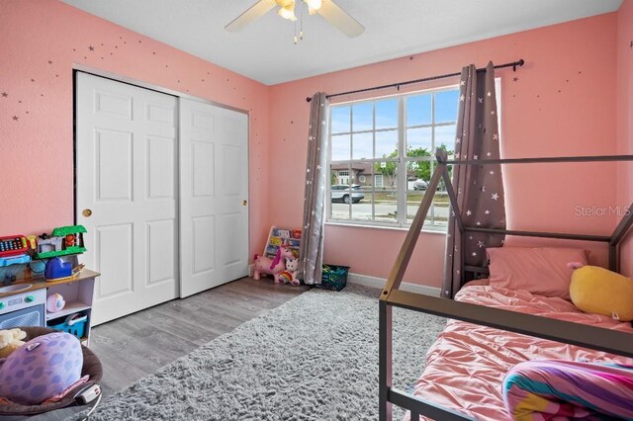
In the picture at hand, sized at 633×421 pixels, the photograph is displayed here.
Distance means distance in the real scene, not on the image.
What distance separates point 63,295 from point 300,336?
5.69ft

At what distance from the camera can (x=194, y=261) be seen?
3.27m

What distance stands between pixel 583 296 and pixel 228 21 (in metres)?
3.16

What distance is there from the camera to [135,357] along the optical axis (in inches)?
81.5

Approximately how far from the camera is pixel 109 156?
8.36 feet

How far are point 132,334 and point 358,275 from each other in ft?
7.32

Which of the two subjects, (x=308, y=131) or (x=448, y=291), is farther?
(x=308, y=131)

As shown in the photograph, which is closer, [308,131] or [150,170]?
[150,170]

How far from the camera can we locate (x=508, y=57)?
2.70 meters

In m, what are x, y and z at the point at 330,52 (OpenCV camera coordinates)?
(0.14, -1.56, 3.10)

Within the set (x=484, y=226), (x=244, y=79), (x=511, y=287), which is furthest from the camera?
(x=244, y=79)

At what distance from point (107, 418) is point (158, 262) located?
161 cm

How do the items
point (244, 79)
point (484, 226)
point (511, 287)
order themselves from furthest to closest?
point (244, 79)
point (484, 226)
point (511, 287)

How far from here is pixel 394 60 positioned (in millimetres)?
3225

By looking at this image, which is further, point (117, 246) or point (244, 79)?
point (244, 79)

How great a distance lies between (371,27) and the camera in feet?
8.54

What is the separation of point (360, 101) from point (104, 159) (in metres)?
2.54

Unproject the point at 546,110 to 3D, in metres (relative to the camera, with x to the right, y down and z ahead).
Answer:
(1.89, -0.83, 2.57)

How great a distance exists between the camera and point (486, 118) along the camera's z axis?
8.82ft

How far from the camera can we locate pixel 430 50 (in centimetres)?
302

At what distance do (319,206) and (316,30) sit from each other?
1732 mm

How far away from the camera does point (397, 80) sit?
3209 mm

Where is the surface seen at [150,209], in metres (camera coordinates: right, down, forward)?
(-1.52, -0.01, 2.88)
